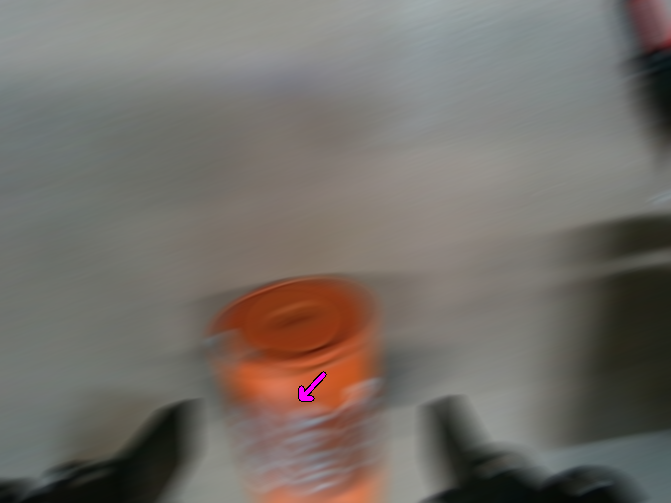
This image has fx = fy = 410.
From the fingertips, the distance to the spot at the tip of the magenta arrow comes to 62 mm.
